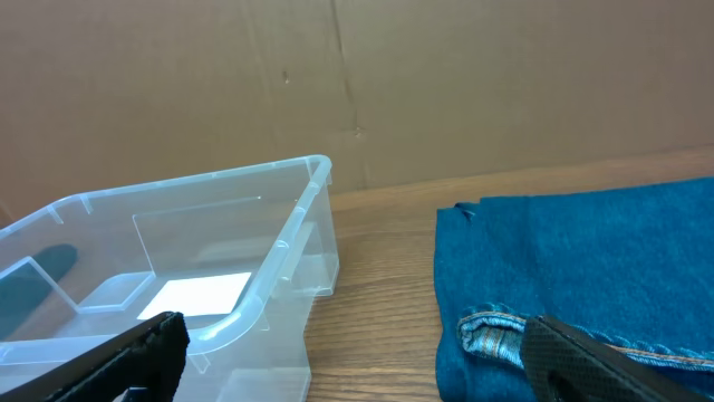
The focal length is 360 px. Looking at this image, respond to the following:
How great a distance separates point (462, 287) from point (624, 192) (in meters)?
0.234

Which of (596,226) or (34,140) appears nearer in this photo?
(596,226)

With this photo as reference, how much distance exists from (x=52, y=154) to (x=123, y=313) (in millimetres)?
482

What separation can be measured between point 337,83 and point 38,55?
548mm

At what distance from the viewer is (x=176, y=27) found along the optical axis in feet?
1.940

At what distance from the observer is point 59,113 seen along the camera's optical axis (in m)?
0.692

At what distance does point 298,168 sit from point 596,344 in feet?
1.294

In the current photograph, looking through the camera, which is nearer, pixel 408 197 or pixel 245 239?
pixel 245 239

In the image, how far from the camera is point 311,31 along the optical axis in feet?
1.863

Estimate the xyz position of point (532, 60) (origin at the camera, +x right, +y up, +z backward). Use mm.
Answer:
(267, 207, -537)

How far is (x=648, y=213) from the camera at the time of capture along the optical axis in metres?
0.347

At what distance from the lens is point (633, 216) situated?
1.149ft

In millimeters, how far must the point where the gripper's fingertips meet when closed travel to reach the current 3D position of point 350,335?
273

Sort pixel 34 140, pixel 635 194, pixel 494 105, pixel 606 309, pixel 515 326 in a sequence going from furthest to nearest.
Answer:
pixel 34 140, pixel 494 105, pixel 635 194, pixel 606 309, pixel 515 326

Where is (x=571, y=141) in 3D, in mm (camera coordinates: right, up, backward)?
(347, 93, -572)

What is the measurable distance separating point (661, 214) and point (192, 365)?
41.6 cm

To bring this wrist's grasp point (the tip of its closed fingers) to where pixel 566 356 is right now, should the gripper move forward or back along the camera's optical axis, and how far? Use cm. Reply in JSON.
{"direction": "back", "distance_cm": 1.8}

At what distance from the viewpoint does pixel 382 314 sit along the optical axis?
0.368m

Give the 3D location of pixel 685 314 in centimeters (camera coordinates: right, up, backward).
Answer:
(22.7, -7.9, -24.6)

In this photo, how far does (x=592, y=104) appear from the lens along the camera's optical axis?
0.546 meters

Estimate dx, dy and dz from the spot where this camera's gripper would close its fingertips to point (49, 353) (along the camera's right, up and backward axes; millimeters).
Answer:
(-181, -57, -118)

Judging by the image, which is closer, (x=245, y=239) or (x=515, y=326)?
(x=515, y=326)

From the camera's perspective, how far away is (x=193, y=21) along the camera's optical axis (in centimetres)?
58.3

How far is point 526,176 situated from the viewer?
57.0cm

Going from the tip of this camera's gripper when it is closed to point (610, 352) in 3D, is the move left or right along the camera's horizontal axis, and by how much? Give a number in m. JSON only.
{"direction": "right", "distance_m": 0.050}

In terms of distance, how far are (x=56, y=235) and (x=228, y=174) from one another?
9.57 inches

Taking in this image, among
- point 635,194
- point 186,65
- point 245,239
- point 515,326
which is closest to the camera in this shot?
point 515,326
